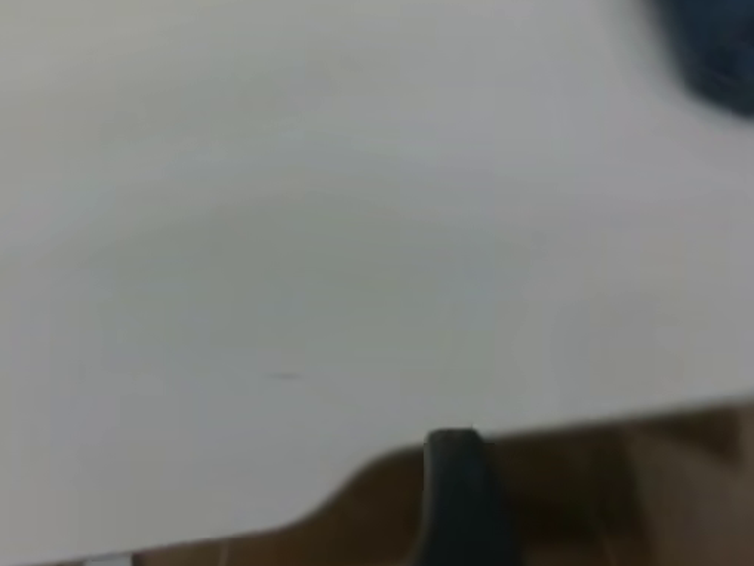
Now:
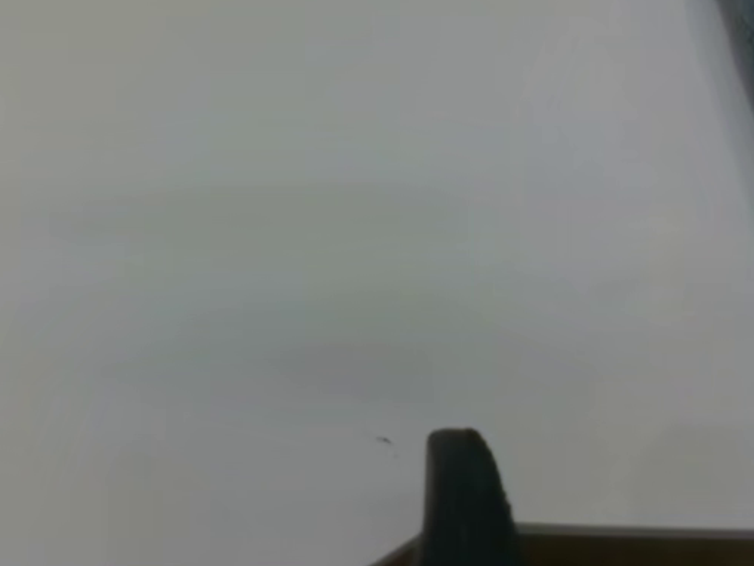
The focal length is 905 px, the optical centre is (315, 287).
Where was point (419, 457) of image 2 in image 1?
[338, 393]
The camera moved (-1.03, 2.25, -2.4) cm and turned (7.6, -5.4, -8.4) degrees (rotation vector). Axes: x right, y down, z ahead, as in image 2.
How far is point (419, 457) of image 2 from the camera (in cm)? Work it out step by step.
Same point in image 1: (338, 393)
Lens distortion: small
Corrected for the turn = (338, 393) rotated by (-7.6, 5.4, 8.4) degrees = (400, 527)
Parallax in y = 527 - 457 = 70 px
Pixels from centre = 527 - 287 = 240 px
Depth = (focal length * move down - pixels from centre * move ahead) / parallax = (905 * 2.25 - 240 * (-2.4)) / 70 = (2036.25 - (-576)) / 70 = 2612.25 / 70 = 37.3 cm
